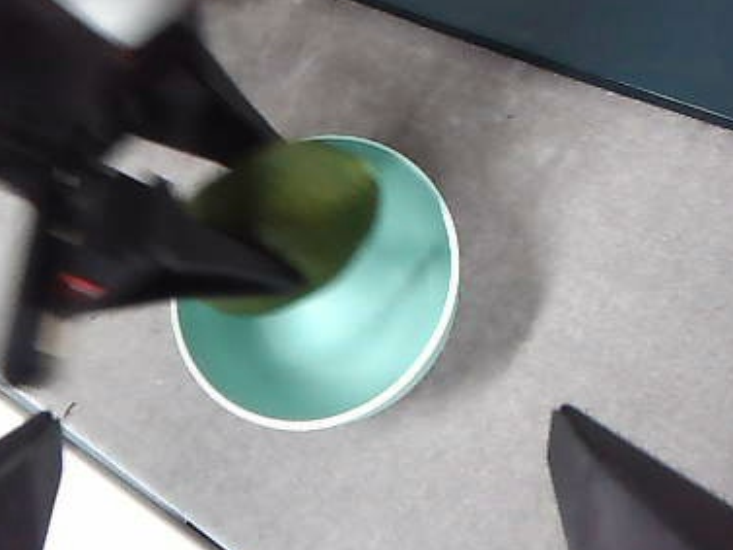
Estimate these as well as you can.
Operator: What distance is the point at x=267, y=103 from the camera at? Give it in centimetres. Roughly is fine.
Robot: It's 44cm away.
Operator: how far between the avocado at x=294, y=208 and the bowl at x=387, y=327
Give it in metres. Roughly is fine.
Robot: About 0.11m, straight-line.
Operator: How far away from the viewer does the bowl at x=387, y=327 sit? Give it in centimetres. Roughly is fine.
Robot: Close to 38cm.
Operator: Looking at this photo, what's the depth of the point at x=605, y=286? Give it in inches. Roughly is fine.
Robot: It's 14in away.
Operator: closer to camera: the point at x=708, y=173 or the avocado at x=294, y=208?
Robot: The avocado at x=294, y=208 is nearer the lens.
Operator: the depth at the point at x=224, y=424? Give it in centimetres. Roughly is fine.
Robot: Looks like 39cm.
